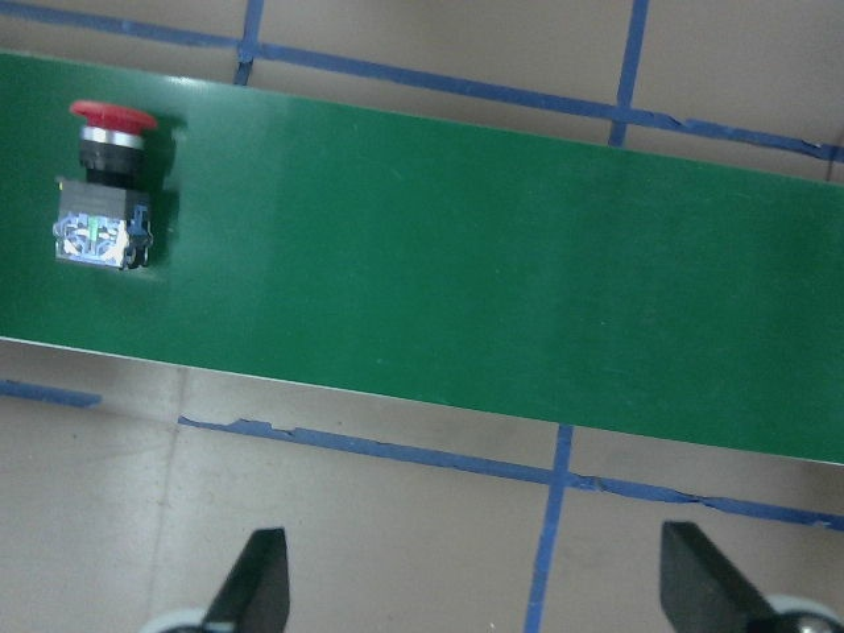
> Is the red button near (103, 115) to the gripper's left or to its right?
Left
